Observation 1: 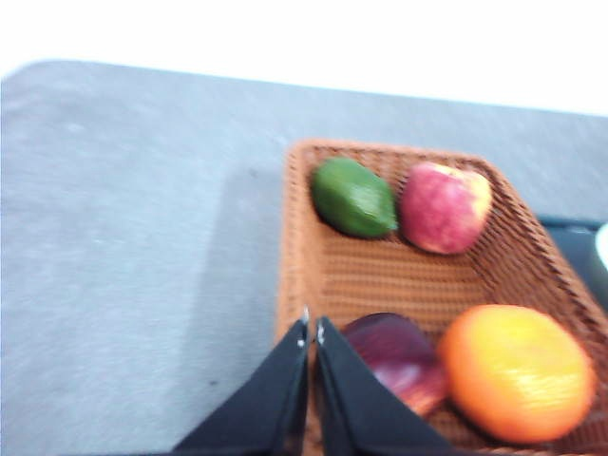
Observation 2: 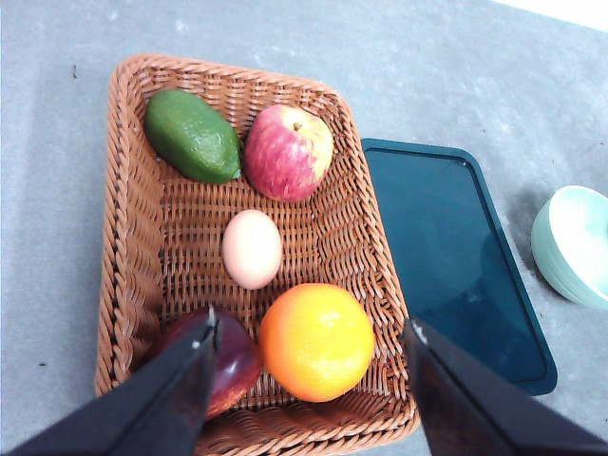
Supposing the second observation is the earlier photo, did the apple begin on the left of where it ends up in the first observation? Yes.
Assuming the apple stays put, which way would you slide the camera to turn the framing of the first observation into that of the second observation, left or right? Right.
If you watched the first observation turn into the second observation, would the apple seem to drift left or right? Left.
